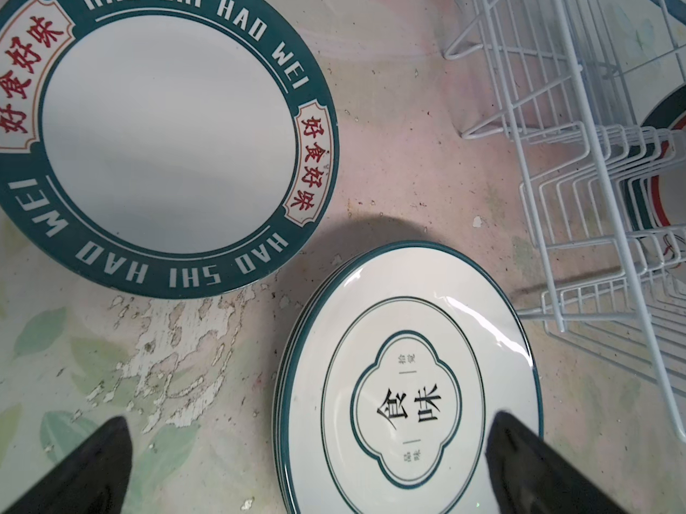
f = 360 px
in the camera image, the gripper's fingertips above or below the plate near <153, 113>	Below
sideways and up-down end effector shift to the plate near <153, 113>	Left by 8.5 centimetres and up by 4.6 centimetres
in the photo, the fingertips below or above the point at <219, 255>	Below
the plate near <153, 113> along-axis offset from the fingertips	15.0 centimetres
